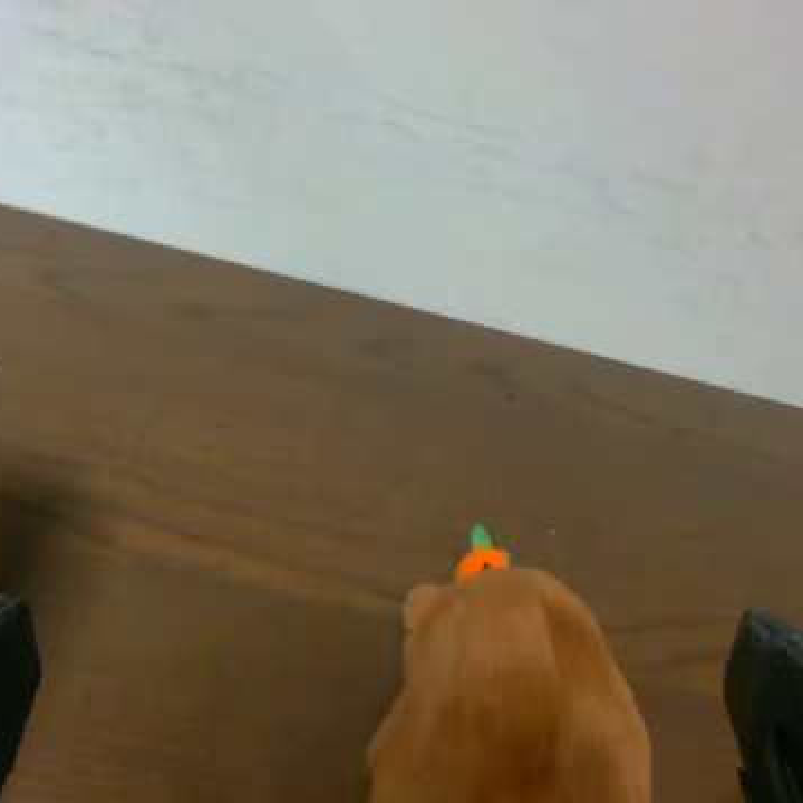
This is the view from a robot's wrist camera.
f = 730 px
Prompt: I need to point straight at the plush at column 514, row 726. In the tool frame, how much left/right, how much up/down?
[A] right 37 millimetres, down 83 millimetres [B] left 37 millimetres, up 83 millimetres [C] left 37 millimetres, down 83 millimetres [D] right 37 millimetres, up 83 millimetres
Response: A

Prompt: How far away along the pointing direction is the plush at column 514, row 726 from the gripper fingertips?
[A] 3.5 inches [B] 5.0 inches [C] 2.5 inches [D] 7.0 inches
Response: C

